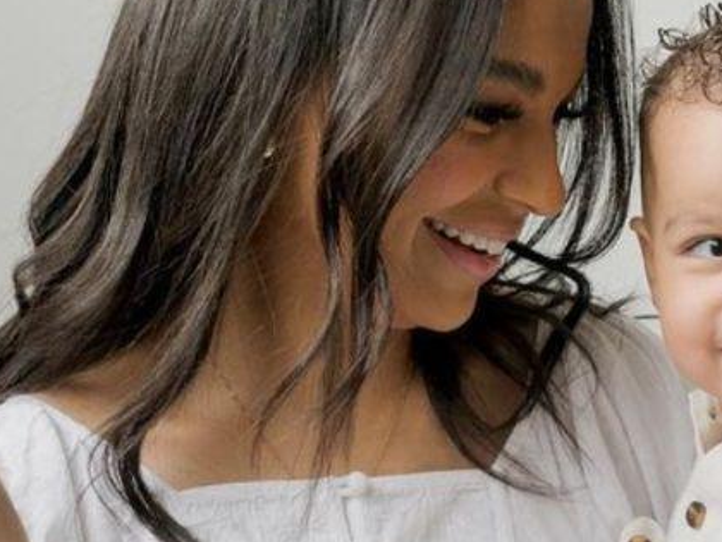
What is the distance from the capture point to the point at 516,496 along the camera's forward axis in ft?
8.60

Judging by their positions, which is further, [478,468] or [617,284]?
[617,284]

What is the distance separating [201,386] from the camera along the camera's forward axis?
260cm

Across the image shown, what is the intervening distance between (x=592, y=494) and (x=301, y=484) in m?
0.26

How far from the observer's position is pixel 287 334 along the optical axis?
8.62 ft

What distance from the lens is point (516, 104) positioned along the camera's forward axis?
253cm

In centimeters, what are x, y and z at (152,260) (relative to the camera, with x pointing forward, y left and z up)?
(260, 18, 1)

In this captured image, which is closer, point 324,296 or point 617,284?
point 324,296

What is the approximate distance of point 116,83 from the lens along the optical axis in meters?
2.64

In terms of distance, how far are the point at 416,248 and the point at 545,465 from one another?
10.0 inches

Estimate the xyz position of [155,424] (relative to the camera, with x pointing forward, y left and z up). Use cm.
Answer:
(256, 17, -13)

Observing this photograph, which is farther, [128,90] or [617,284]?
[617,284]

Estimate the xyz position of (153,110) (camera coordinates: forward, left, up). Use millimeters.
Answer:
(2600, 175, 135)

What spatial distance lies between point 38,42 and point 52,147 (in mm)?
132

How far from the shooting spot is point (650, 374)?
2770 mm

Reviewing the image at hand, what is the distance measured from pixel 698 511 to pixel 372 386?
15.1 inches

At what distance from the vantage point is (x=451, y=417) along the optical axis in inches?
105

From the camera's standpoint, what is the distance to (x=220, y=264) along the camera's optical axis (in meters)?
2.56

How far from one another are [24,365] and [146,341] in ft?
0.35

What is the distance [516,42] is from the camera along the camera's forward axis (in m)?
2.53

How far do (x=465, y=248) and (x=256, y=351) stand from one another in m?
0.21
